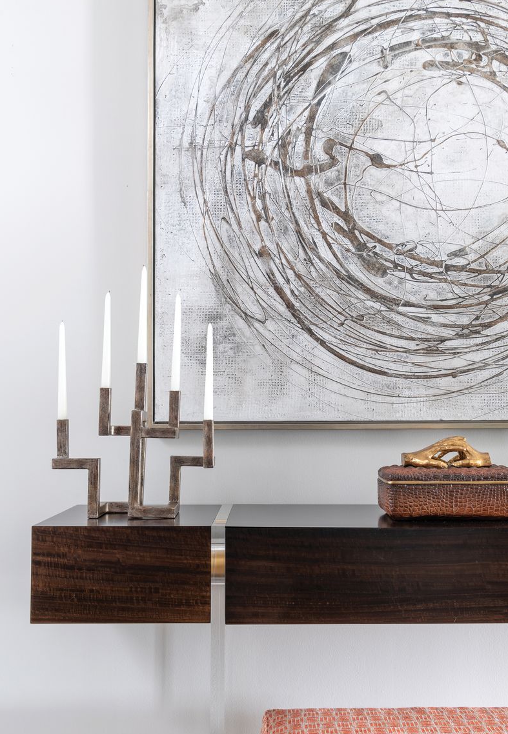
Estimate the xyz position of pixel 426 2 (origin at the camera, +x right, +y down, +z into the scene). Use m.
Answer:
(0.38, -0.79, 1.50)

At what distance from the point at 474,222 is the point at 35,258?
0.98 meters

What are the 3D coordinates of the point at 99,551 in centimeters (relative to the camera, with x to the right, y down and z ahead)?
(-26, 31, 111)

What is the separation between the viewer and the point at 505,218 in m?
1.49

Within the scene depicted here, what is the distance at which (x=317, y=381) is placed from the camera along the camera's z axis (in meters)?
1.48

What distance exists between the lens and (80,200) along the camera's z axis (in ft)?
5.10

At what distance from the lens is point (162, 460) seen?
152 cm

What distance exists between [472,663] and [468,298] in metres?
0.82

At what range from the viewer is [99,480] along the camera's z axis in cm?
122

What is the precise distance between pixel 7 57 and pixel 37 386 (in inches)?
29.0

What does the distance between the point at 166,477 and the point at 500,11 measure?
1.26 m

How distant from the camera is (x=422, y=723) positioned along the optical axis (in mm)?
1117

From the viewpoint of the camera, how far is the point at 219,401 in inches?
58.3

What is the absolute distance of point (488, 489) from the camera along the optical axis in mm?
1165

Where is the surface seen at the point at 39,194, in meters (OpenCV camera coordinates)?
(-0.48, -0.39, 1.56)

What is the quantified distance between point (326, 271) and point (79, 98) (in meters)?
0.68

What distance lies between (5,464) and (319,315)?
2.56 ft

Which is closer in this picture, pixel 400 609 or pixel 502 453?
pixel 400 609

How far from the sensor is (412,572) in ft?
3.58

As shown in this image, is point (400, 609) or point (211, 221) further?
point (211, 221)
